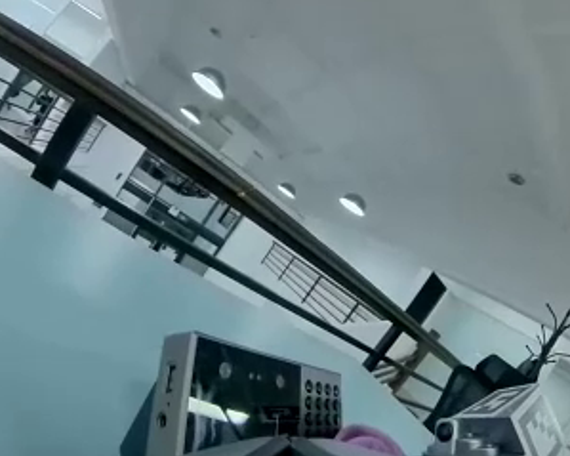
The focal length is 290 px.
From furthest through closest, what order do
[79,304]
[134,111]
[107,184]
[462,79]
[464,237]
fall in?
[107,184] > [464,237] > [462,79] > [134,111] > [79,304]

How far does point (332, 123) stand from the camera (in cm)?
430.1

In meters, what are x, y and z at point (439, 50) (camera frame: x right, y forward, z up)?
(1.443, 2.467, 1.772)

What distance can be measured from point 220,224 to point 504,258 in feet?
21.592

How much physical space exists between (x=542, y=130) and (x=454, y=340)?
144.52 inches

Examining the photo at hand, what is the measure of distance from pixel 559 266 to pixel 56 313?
4.781 metres

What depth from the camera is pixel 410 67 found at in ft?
9.277

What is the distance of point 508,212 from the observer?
336.8cm

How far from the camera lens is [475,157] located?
3136 millimetres

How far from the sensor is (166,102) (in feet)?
19.802

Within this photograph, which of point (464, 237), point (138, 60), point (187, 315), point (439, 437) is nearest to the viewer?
point (439, 437)

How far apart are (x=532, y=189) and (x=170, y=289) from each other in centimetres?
399.8

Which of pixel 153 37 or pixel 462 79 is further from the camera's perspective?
pixel 153 37

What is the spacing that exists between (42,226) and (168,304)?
23.4cm

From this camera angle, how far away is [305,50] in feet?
11.286

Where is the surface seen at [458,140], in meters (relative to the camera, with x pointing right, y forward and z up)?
(2.024, 3.135, 1.108)

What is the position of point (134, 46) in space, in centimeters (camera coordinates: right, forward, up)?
(-256.4, 448.3, 321.9)

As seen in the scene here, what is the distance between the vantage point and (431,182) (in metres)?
3.934

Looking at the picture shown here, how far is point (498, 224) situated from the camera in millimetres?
3551

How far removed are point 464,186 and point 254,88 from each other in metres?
3.467

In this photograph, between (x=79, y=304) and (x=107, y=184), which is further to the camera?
(x=107, y=184)

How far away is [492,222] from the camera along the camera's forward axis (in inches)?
142.65

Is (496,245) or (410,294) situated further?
(410,294)
